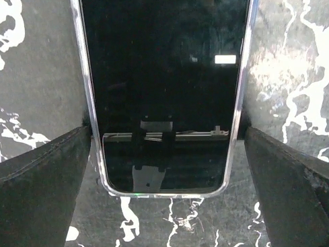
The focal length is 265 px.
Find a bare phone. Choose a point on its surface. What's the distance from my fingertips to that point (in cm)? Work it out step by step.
Where the fingertips would meet: pixel (167, 133), depth ≈ 14.9 cm
Bare phone: pixel (166, 59), depth ≈ 12.5 cm
Forward = object depth − fingertip depth = 12.5 − 14.9 = -2.4 cm
Right of the fingertips ≈ 0.0 cm
Down from the fingertips ≈ -3.8 cm
Total distance = √(forward² + right² + down²) = √((-2.4)² + 0.0² + (-3.8)²) = 4.5 cm
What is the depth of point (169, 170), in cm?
15.4
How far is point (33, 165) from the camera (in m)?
0.09
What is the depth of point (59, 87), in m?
0.14
